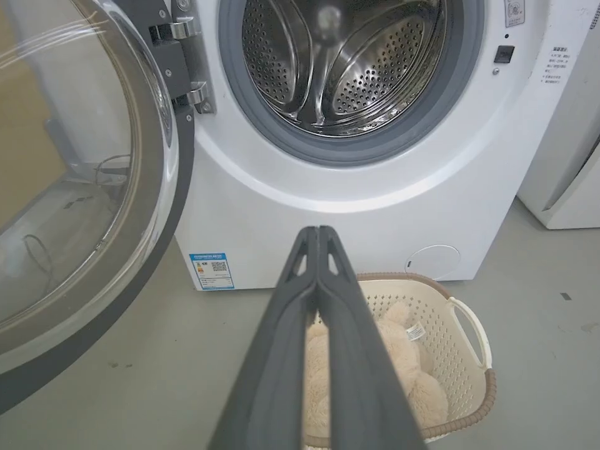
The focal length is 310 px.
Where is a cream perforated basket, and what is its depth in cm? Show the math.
Pixel: (464, 375)
Opposite edges: (408, 273), (471, 425)
Size in the image = sqrt((471 - 408)^2 + (425 - 273)^2) = 165 px
Real size: about 23.0 cm
Distance from the camera = focal length * real size / size in the image = 310 * 23.0 / 165 = 43.2 cm
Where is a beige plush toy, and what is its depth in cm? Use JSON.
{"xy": [422, 389], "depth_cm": 43.2}
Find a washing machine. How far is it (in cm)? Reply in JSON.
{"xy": [225, 122], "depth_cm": 44.2}
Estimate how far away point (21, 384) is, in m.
0.262
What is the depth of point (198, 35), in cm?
37.1
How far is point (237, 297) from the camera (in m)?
0.669
